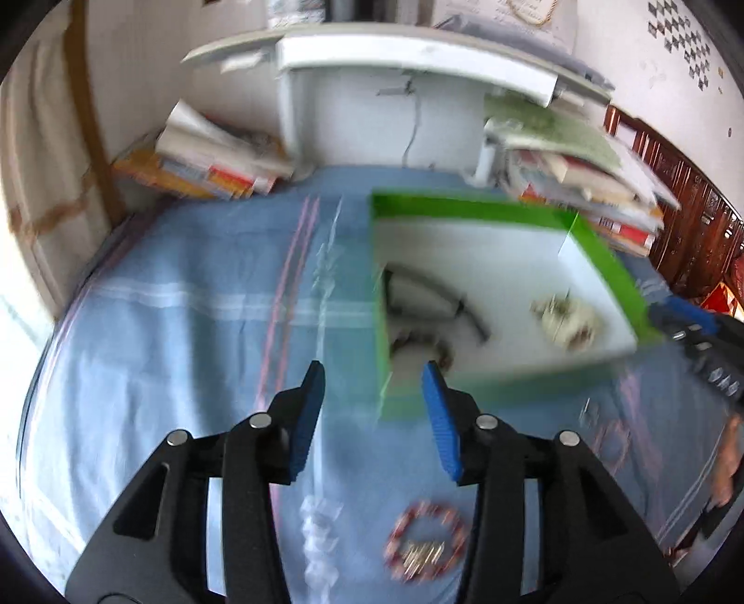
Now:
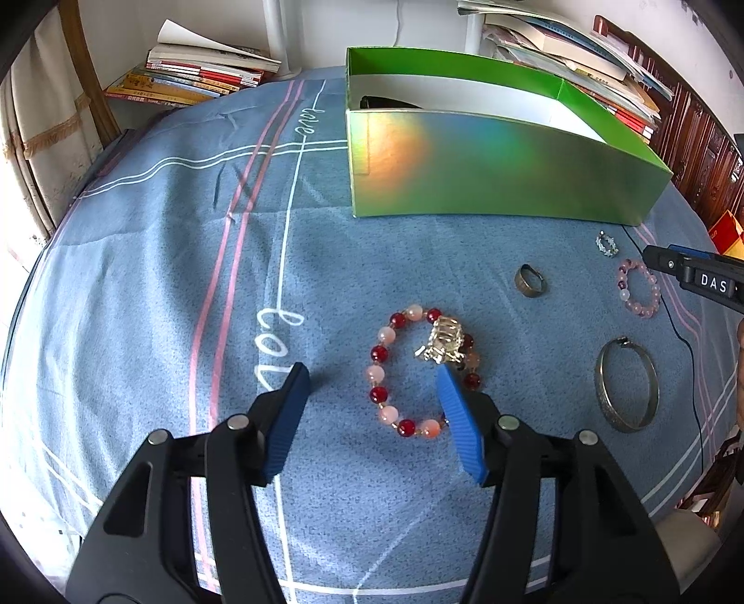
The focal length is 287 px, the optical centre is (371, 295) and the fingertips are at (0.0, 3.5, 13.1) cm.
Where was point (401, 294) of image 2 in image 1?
[413, 494]
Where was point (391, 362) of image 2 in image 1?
[404, 535]
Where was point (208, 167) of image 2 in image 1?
[227, 320]
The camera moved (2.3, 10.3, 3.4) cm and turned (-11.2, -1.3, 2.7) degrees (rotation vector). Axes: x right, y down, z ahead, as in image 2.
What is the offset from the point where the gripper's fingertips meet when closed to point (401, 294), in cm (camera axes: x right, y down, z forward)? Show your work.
Same point in image 1: (413, 494)
Lens distortion: too large to triangulate
Depth ≈ 15.0 cm
Right of the camera = (x − centre x) × depth / focal length = (401 − 371) × 15.0 / 287 = 1.6 cm
Down from the camera = (y − centre y) × depth / focal length = (294 − 295) × 15.0 / 287 = -0.1 cm
Offset = (right, down, depth) − fingertips = (1.6, -0.1, 15.0) − (0.0, 3.5, 13.1) = (1.6, -3.6, 1.9) cm
Is that point where the fingertips would close? no
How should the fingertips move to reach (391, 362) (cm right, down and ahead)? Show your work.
Same point in image 1: (404, 535)
Lens distortion: too large to triangulate
Depth ≈ 13.1 cm
Right of the camera = (x − centre x) × depth / focal length = (391 − 371) × 13.1 / 287 = 0.9 cm
Down from the camera = (y − centre y) × depth / focal length = (362 − 295) × 13.1 / 287 = 3.1 cm
Offset = (right, down, depth) − fingertips = (0.9, 3.1, 13.1) − (0.0, 3.5, 13.1) = (0.9, -0.4, 0.0) cm
Is that point where the fingertips would close? yes
